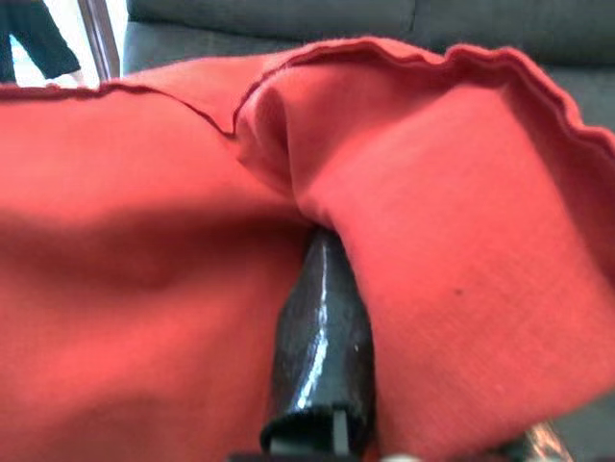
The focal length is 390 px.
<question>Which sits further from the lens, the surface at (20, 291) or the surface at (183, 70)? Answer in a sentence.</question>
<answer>The surface at (183, 70) is further away.</answer>
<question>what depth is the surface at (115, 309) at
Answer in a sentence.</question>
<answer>Its depth is about 7.7 cm.</answer>
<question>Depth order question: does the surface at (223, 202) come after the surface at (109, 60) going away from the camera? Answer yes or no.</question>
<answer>no</answer>
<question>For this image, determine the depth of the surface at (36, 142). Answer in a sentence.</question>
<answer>Its depth is about 8.2 cm.</answer>
